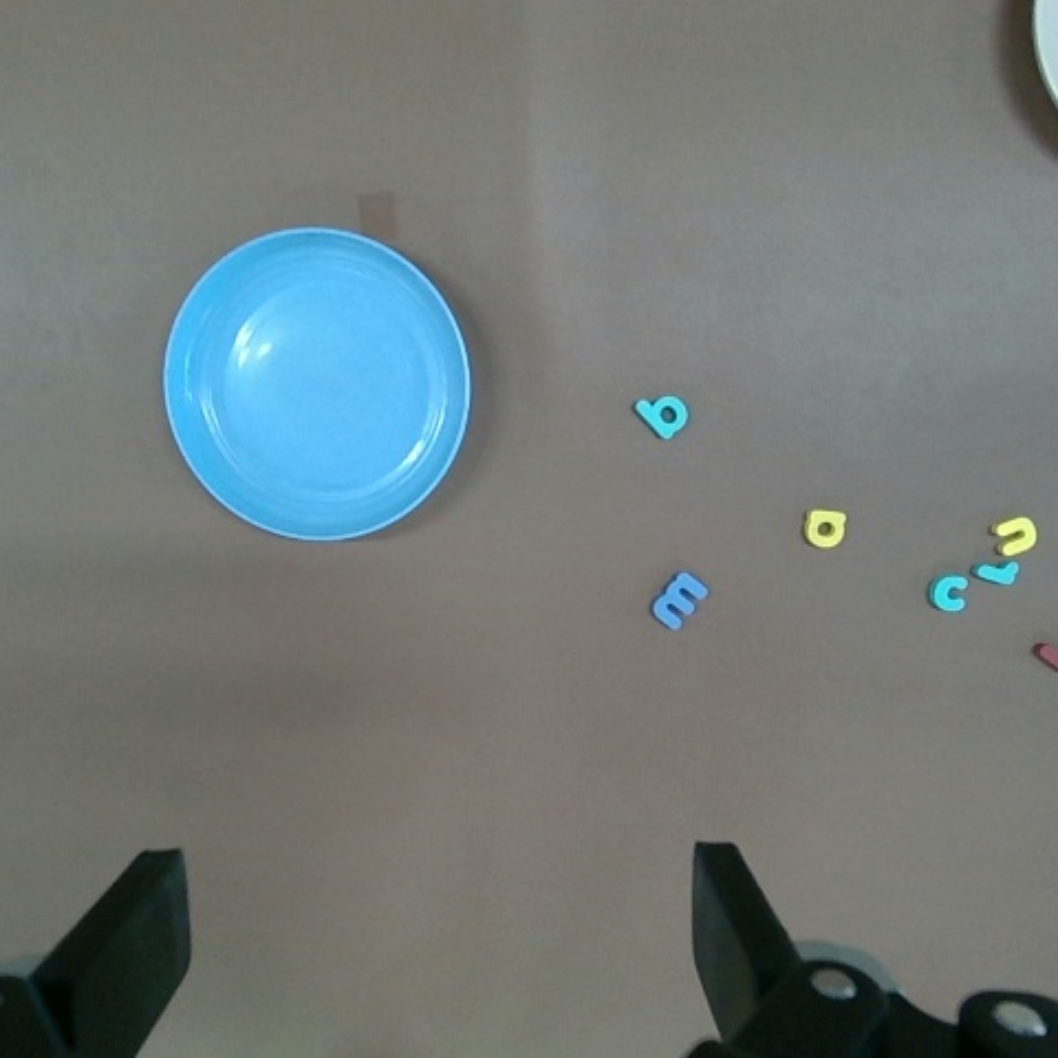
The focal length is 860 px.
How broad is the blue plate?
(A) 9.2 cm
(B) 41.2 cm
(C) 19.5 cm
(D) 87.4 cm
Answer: (C) 19.5 cm
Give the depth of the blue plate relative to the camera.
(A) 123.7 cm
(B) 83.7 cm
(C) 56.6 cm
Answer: (C) 56.6 cm
